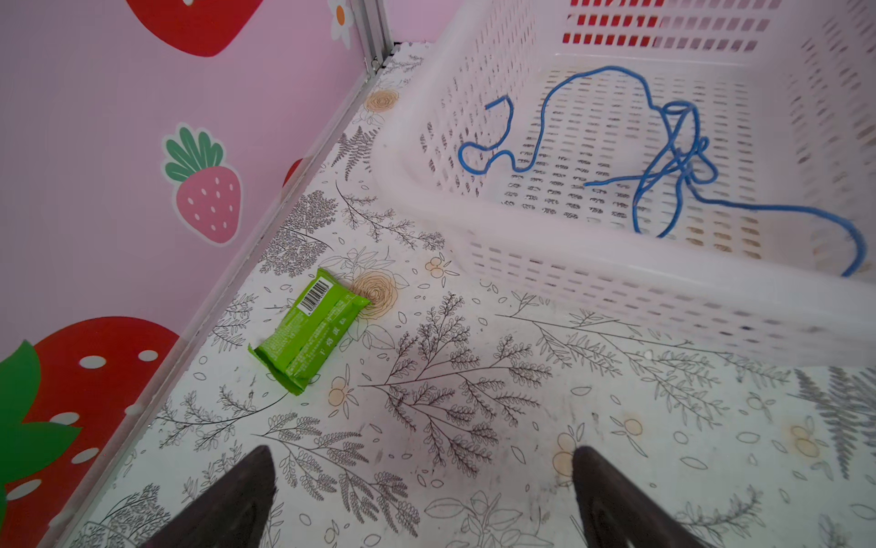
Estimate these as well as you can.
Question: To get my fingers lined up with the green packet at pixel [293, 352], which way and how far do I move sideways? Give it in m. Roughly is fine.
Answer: Left by 0.08 metres

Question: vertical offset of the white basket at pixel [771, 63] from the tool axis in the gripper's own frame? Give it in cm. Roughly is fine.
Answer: Up by 13 centimetres

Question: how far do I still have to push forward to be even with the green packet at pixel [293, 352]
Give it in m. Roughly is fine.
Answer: 0.10 metres

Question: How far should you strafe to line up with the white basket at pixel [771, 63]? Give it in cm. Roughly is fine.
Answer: Right by 30 centimetres

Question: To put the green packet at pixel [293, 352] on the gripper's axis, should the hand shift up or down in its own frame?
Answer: Down

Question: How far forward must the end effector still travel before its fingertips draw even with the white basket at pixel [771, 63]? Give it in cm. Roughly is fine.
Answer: 25 centimetres

